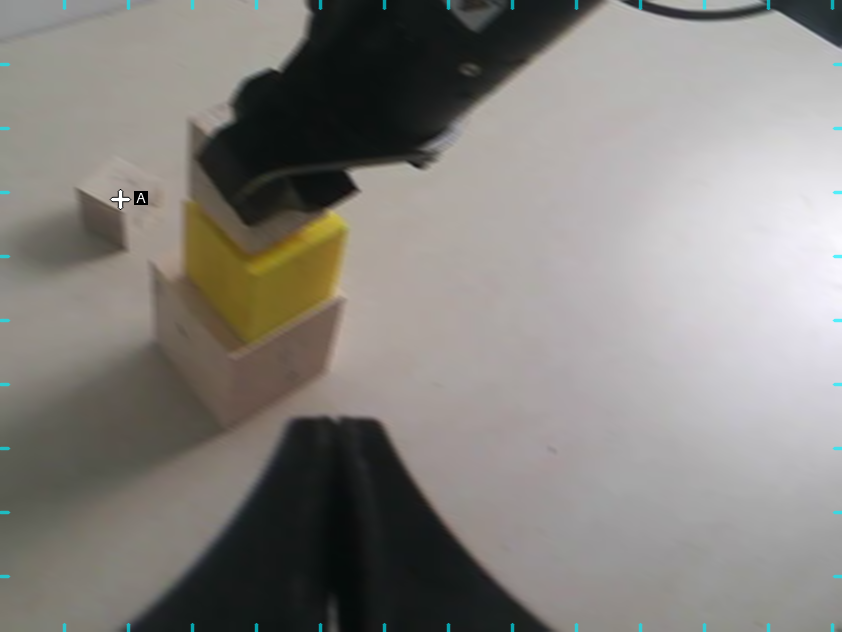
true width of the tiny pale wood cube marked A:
1.9 in.
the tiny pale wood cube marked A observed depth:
21.6 in.
